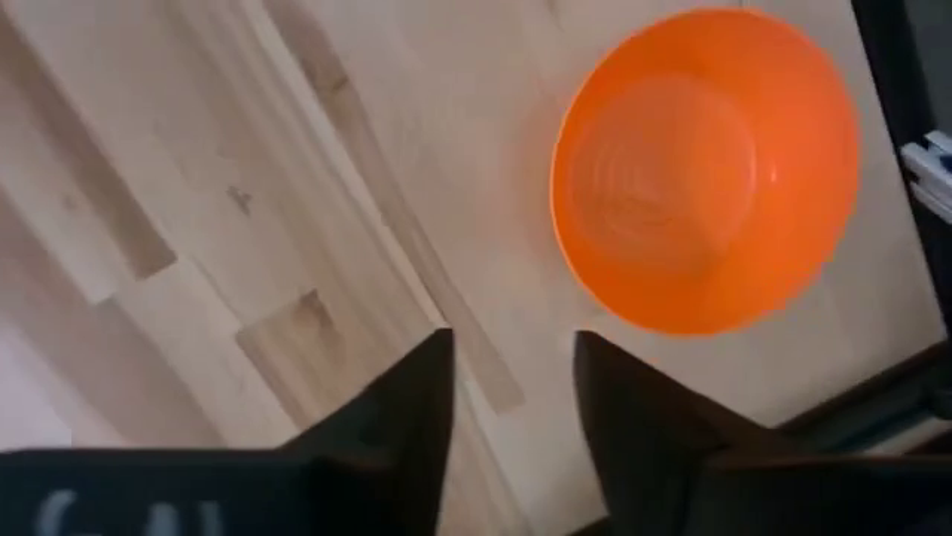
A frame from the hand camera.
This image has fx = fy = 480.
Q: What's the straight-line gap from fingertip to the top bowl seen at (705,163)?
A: 17 centimetres
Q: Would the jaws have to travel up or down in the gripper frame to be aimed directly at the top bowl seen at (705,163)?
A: up
